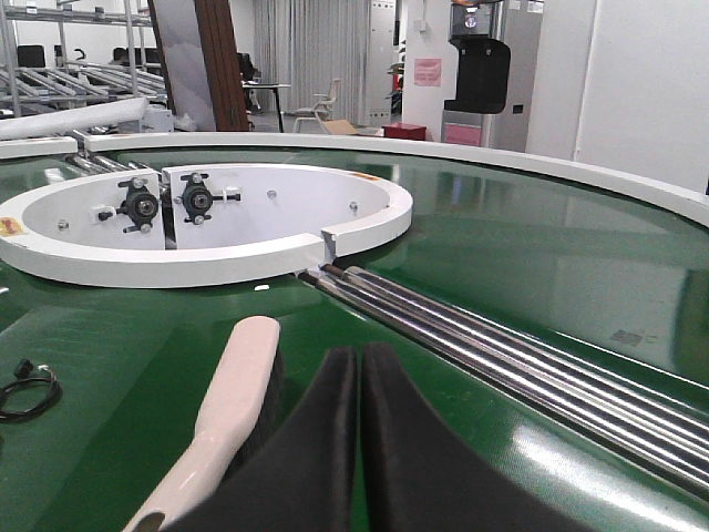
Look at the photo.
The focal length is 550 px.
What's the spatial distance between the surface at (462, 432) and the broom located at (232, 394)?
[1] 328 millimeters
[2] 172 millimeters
2

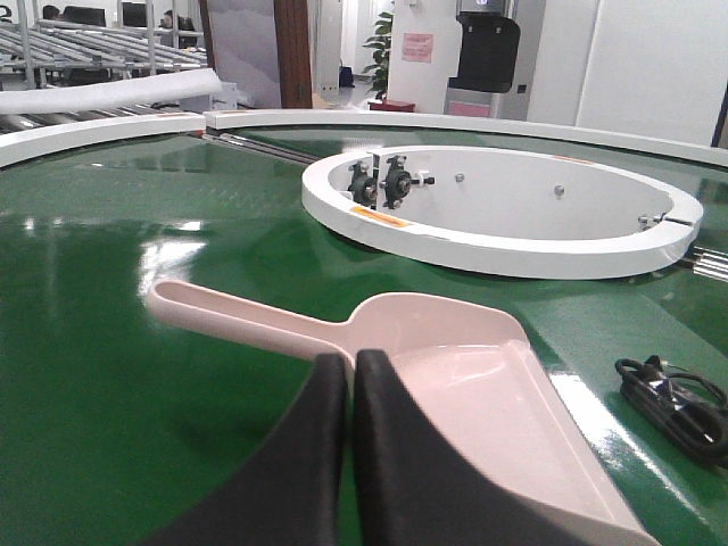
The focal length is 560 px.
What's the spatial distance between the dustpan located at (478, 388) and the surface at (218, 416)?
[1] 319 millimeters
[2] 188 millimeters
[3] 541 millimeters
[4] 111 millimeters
2

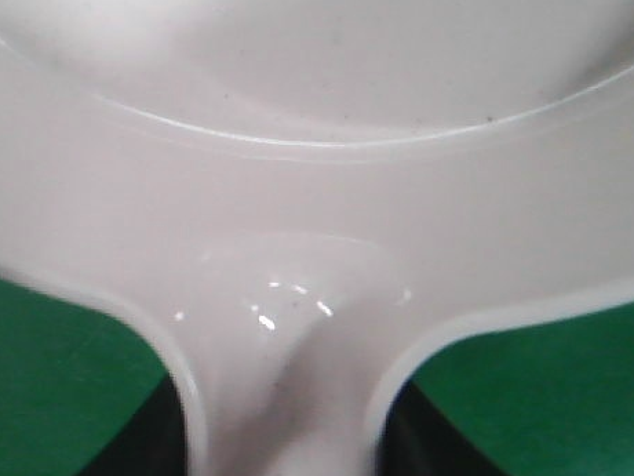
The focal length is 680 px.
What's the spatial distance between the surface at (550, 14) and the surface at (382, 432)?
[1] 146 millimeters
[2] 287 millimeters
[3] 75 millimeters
3

